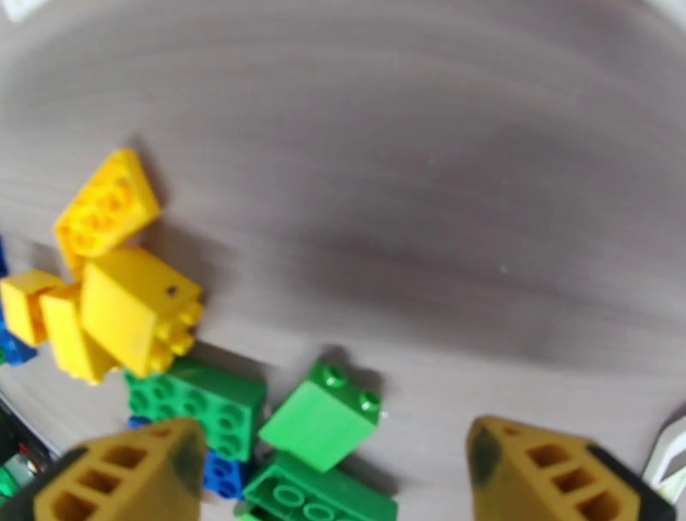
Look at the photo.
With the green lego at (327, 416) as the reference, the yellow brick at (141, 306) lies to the left in the picture.
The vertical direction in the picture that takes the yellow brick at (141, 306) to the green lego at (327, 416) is down.
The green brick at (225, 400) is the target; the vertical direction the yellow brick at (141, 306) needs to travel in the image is down.
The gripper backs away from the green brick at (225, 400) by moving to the right.
